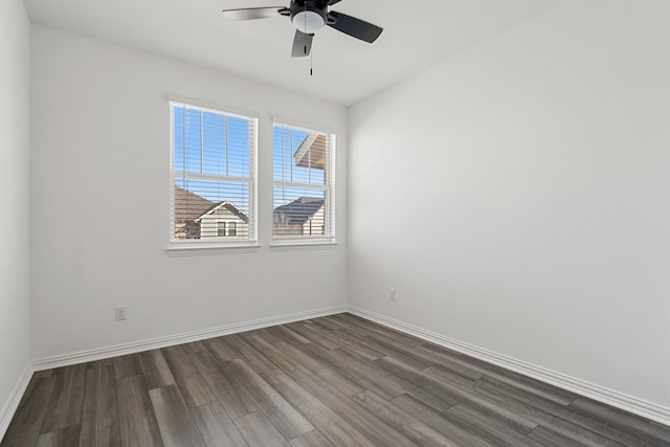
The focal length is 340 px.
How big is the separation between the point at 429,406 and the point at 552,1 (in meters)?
2.91

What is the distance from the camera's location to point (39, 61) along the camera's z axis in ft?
8.99

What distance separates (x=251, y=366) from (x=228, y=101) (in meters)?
2.66

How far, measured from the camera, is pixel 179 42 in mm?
3004

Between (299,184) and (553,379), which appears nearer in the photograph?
(553,379)

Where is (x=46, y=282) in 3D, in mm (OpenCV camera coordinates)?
(-2328, 473, 2762)

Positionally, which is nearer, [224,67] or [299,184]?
[224,67]

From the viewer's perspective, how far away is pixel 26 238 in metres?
2.60

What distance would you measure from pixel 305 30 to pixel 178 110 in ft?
5.94

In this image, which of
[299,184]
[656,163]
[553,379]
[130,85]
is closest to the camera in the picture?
[656,163]

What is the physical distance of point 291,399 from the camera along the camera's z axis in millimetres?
2279

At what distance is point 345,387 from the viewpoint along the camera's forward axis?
8.00 ft

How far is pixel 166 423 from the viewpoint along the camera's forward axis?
2.00 m

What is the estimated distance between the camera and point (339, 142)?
4547 millimetres

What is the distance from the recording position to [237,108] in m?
3.70

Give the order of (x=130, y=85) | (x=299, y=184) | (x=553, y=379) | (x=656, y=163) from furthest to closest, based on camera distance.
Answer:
1. (x=299, y=184)
2. (x=130, y=85)
3. (x=553, y=379)
4. (x=656, y=163)

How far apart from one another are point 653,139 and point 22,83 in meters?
4.23

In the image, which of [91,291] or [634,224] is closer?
[634,224]

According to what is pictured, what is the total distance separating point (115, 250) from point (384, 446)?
2.70 meters

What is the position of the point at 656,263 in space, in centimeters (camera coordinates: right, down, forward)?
(194, 24, 206)

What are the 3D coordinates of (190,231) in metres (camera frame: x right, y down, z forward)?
(-1.48, 0.09, 3.49)

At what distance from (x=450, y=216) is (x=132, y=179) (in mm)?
2974

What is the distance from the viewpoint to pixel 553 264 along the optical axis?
8.29 ft
